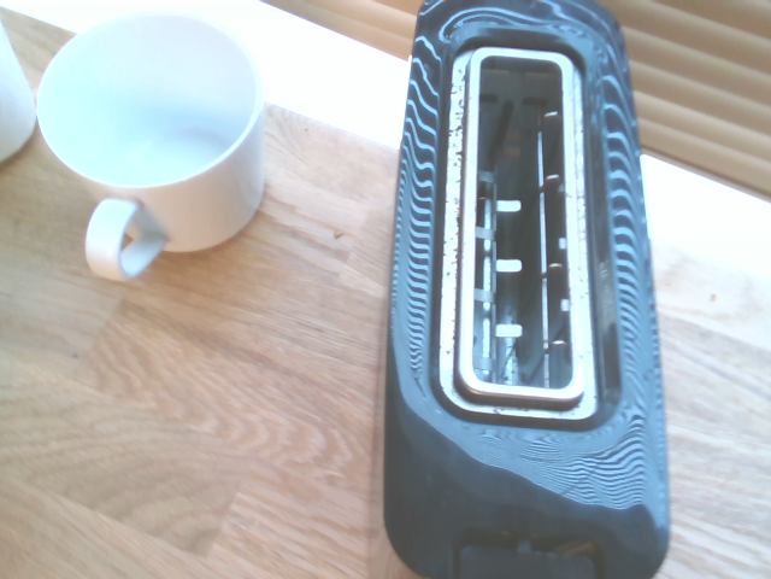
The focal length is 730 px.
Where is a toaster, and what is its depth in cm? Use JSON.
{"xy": [525, 443], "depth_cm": 20.9}
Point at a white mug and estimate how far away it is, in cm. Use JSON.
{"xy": [151, 109], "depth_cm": 41.1}
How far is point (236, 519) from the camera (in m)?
0.347
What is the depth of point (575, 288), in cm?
23.6
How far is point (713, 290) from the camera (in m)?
0.407
